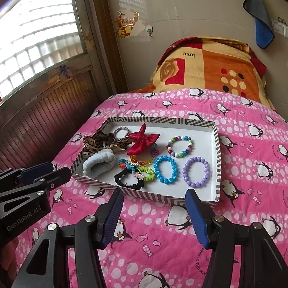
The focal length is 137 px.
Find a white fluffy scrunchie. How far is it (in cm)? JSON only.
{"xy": [99, 164], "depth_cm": 29.9}
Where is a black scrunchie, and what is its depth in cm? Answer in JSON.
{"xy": [128, 178], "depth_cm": 29.1}
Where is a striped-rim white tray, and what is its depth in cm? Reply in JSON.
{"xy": [216, 155], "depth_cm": 27.8}
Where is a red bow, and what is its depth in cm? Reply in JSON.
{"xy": [143, 139], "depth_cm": 32.8}
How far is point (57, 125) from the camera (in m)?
0.49
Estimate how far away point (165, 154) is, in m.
0.32
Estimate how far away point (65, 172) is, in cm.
13.8
